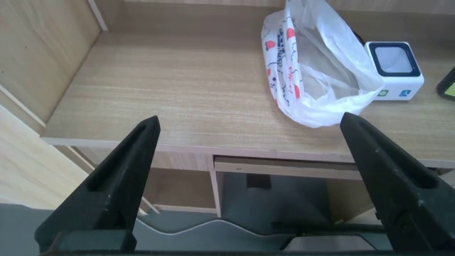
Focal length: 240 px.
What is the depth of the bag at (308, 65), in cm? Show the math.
Physical size: about 20.0 cm
Edge pixels: (270, 87), (356, 38)
Size in the image = sqrt((356 - 270)^2 + (87 - 38)^2) = 99 px
Depth = focal length * physical size / size in the image = 240 * 20.0 / 99 = 48.5 cm
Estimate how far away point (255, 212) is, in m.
0.990
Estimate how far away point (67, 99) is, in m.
0.456
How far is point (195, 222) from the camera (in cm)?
96.8
